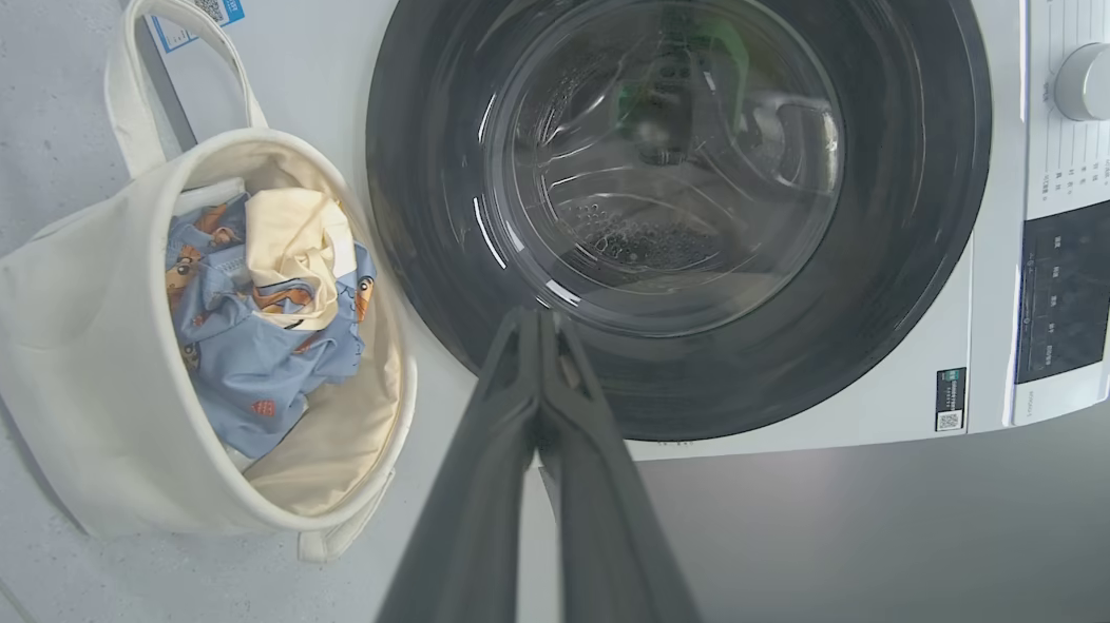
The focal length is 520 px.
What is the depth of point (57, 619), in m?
0.388
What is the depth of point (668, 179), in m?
0.483
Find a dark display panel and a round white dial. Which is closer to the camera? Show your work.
Dark display panel: pixel (1066, 288), depth ≈ 48.3 cm
Round white dial: pixel (1097, 80), depth ≈ 39.8 cm
Comparison: 39.8 < 48.3
Closer to the camera: round white dial
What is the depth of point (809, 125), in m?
0.430
